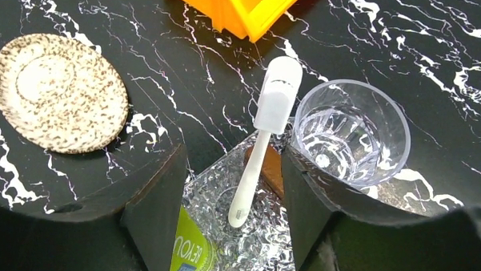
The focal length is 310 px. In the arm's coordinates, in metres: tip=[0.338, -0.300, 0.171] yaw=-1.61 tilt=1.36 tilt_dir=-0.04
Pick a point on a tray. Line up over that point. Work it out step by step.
Tray: pixel (255, 270)
Where the gripper would land: (233, 195)
Error right in the image ~ 0.018 m
Error up in the image ~ -0.046 m
Image right, in the arm's axes = (cos(yaw), sin(yaw)) = (cos(-1.61), sin(-1.61)) = (-0.039, -0.999)
Image up, in the arm's axes = (-sin(yaw), cos(yaw)) = (0.999, -0.039)
Move = error right * image right + error up * image up = 0.018 * (-0.039, -0.999) + (-0.046) * (0.999, -0.039) = (-0.047, -0.016) m
Target = tip + move = (0.338, -0.300) + (-0.047, -0.016) = (0.291, -0.316) m
Length of the move = sqrt((-0.047)**2 + (-0.016)**2) = 0.050 m
Lined up already (within 0.02 m)? 0.050 >= 0.02, so no
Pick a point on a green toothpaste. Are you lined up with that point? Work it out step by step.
Green toothpaste: pixel (189, 255)
Where the gripper would land: (233, 195)
Error right in the image ~ -0.022 m
Error up in the image ~ -0.042 m
Image right, in the arm's axes = (cos(yaw), sin(yaw)) = (cos(-1.61), sin(-1.61)) = (-0.039, -0.999)
Image up, in the arm's axes = (-sin(yaw), cos(yaw)) = (0.999, -0.039)
Move = error right * image right + error up * image up = -0.022 * (-0.039, -0.999) + (-0.042) * (0.999, -0.039) = (-0.041, 0.024) m
Target = tip + move = (0.338, -0.300) + (-0.041, 0.024) = (0.297, -0.276) m
Length of the move = sqrt((-0.041)**2 + 0.024**2) = 0.048 m
Lined up (within 0.02 m)? 0.048 >= 0.02, so no
